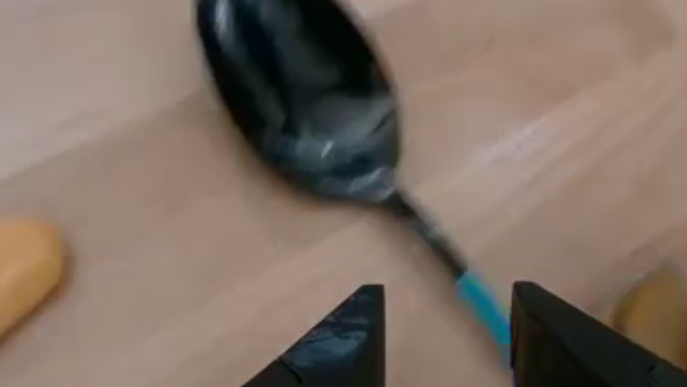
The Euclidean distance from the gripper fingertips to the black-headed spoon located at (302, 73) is 5.9 cm.
